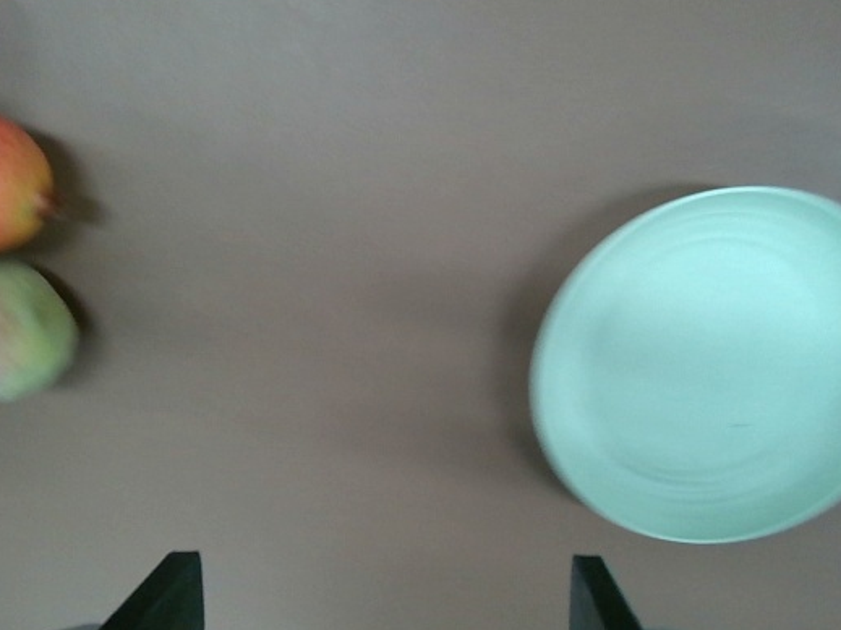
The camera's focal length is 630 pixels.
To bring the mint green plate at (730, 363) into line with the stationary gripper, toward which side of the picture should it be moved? Left.
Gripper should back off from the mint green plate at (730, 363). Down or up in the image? Down.
